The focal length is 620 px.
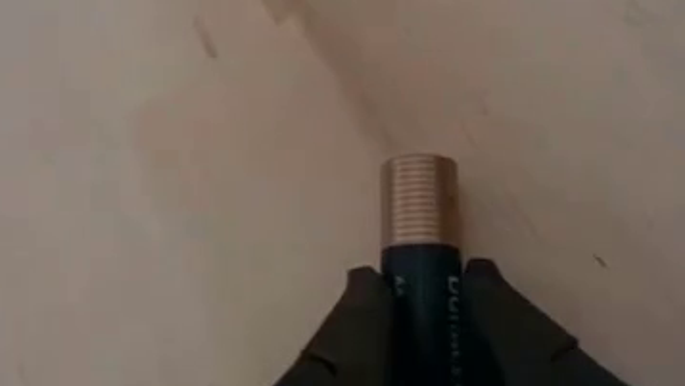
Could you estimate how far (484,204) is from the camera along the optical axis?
3.80 inches

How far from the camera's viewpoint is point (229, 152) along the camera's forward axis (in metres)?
0.109

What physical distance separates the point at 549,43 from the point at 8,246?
0.102m

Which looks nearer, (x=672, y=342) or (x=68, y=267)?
(x=672, y=342)

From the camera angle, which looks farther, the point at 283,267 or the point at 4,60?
the point at 4,60

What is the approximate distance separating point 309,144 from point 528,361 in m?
0.052

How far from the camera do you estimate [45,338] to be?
0.352 feet

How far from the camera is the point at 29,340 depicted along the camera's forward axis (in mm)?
108

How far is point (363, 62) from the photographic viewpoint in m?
0.107

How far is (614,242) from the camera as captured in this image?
9.1cm

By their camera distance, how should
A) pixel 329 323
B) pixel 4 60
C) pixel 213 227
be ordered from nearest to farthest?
pixel 329 323 < pixel 213 227 < pixel 4 60

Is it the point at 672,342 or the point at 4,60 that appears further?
the point at 4,60

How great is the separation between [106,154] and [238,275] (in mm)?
36

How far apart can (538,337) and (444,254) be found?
0.71 inches

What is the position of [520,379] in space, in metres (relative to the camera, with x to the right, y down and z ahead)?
(0.019, 0.020, 0.066)

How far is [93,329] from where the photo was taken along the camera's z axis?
0.106m

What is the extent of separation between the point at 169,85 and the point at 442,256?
6.0 cm

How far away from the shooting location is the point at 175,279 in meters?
0.105

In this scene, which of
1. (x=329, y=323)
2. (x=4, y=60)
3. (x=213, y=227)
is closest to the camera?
(x=329, y=323)

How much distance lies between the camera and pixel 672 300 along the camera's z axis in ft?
0.285

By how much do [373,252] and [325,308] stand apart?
0.012 meters

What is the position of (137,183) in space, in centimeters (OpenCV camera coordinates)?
(-3.7, -0.2, 11.1)

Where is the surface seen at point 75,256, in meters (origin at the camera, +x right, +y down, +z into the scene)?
(-0.048, 0.011, 0.110)
